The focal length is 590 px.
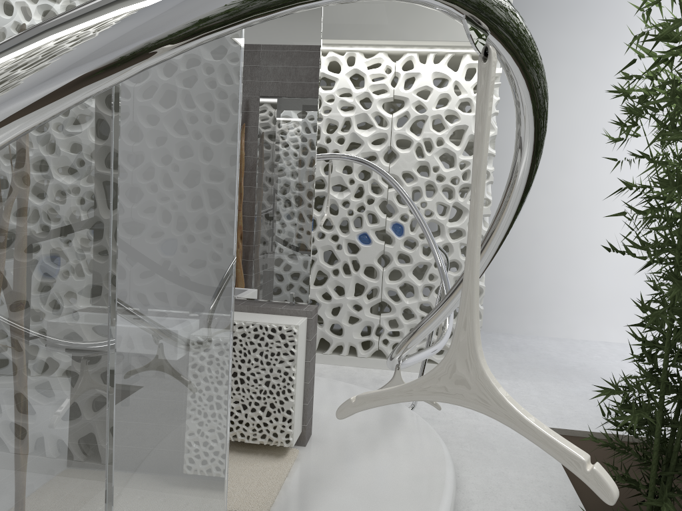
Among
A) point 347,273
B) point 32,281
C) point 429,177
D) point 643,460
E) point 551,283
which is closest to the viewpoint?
point 32,281

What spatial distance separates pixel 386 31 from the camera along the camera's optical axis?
5260 mm

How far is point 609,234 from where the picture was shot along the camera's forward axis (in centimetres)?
768

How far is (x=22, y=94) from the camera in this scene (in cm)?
40

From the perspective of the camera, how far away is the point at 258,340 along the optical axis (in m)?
3.33

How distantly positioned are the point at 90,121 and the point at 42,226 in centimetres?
25

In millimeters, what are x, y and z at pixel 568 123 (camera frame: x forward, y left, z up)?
(7629, -2938, 1708)

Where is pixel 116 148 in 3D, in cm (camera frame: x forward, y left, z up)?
(121, 46, 22)

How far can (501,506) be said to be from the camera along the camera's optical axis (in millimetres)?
3331

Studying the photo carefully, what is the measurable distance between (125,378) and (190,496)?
2.04 feet

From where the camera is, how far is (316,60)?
3.54 m

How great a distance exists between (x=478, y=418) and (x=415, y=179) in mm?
2324

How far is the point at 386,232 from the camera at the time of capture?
5.85 meters

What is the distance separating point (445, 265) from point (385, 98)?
1.96m

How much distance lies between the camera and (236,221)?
1997 mm

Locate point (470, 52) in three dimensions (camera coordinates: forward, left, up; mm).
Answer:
(5545, -1216, 1904)

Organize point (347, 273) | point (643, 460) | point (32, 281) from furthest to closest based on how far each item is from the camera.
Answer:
point (347, 273), point (643, 460), point (32, 281)

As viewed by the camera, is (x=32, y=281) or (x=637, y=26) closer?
(x=32, y=281)

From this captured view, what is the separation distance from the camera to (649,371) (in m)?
3.14

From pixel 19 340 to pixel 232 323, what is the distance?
0.81 m

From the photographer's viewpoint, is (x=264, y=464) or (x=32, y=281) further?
(x=264, y=464)

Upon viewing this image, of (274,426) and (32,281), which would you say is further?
(274,426)

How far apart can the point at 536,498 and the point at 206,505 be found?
2.30 m
